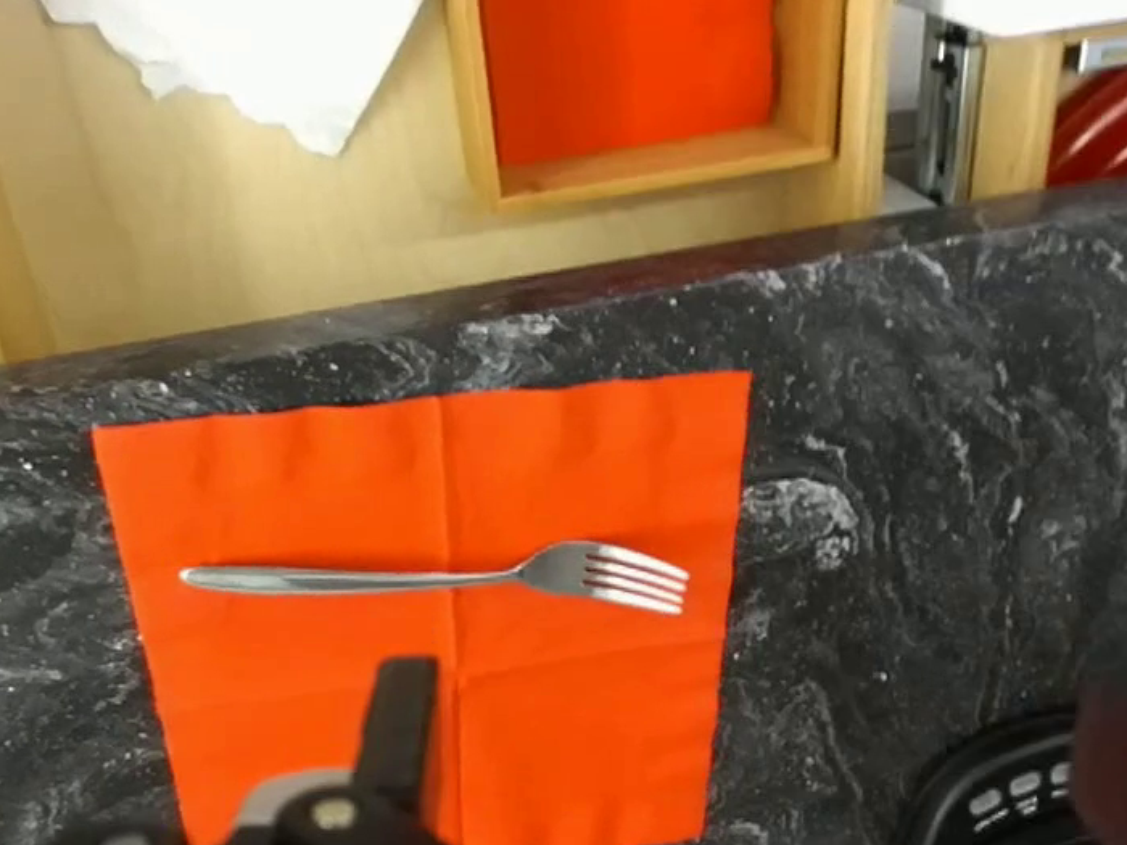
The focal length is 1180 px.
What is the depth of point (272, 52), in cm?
49.7
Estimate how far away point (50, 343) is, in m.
0.53
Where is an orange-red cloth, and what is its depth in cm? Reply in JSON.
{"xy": [424, 485], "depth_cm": 45.1}
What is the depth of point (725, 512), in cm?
48.7
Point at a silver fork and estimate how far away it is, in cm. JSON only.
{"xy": [588, 568], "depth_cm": 48.6}
